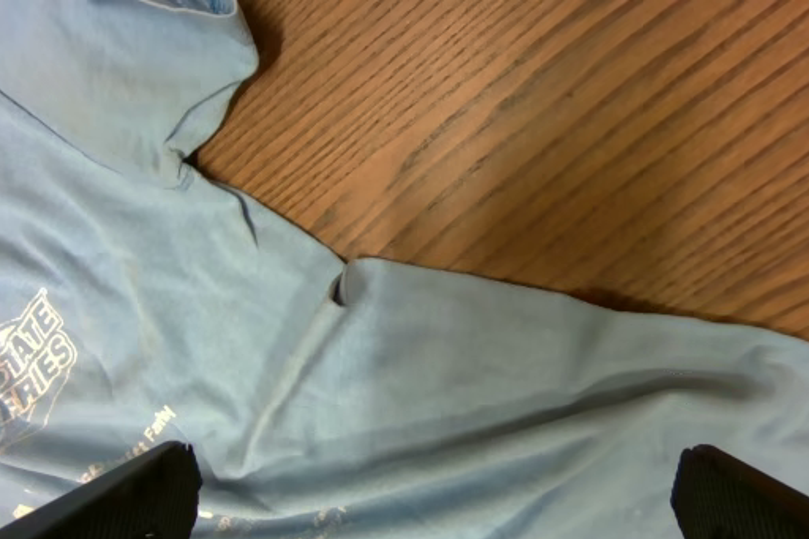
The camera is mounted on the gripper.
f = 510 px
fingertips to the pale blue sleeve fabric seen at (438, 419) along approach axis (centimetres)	11
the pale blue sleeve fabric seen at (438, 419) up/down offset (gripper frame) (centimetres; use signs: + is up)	-8
